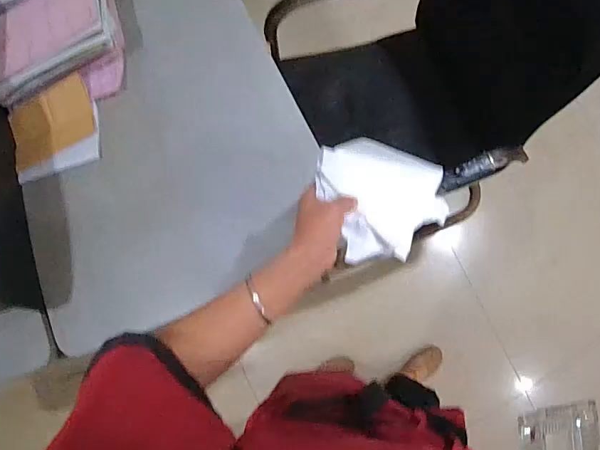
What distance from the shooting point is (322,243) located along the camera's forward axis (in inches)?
17.91

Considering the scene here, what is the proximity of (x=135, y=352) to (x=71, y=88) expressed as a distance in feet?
2.227

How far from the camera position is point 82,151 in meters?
0.773

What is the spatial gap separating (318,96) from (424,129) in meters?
0.306

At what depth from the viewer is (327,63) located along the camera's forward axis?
3.644 feet

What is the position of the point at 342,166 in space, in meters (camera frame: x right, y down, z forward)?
(0.052, -0.071, 0.528)

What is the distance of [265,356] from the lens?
1423 millimetres

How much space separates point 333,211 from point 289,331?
101.2cm

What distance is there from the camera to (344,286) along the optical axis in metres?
1.369

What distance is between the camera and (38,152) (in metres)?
0.780

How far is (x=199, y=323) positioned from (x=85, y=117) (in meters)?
0.577

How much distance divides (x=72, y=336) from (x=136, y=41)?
603mm

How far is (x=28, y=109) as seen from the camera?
78.7 cm

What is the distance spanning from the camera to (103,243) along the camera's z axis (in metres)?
0.744

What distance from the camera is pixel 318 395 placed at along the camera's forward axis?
1.689 ft

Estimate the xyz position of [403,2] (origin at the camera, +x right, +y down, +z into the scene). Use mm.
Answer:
(474, -1005, 1777)

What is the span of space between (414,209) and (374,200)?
66mm

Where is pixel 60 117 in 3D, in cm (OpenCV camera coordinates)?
(-49.6, -19.7, 78.4)
